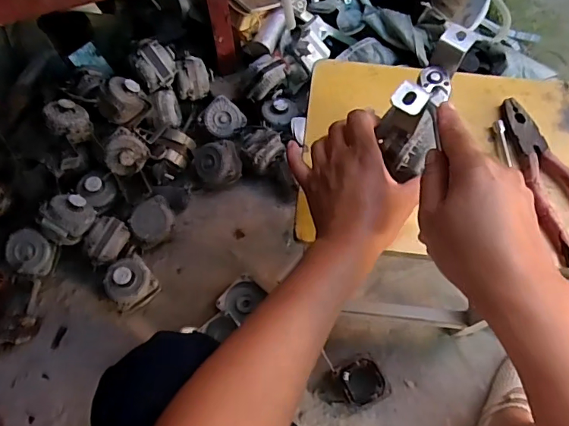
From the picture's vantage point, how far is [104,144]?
86.7 cm

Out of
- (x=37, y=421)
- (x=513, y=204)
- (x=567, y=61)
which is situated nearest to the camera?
(x=513, y=204)

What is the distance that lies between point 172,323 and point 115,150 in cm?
34.2

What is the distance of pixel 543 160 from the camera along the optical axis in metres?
0.50

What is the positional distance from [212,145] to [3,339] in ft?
1.62

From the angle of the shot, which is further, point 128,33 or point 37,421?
point 128,33

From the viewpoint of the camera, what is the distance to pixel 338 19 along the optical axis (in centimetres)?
105.4

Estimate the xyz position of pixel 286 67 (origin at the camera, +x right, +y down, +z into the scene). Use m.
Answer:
(0.004, -0.308, 0.979)

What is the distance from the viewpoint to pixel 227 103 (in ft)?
3.18

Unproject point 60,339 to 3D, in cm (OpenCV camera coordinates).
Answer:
(-40.7, 23.1, 84.4)

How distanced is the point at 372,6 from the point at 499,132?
2.153ft

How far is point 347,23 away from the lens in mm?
1048

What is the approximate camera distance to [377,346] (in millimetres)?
854

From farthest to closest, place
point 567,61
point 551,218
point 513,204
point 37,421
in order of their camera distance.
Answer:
point 567,61 → point 37,421 → point 551,218 → point 513,204

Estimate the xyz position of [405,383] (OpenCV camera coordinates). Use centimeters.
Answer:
(21.6, 30.5, 83.0)

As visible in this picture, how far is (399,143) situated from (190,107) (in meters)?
0.69

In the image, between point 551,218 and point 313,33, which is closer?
point 551,218

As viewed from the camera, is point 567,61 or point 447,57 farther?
point 567,61

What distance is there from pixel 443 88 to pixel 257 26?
691 millimetres

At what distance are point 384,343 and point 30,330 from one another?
2.066 ft

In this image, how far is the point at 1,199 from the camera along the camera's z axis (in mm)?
810

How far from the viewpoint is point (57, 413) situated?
801 mm

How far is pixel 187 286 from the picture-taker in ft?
2.94
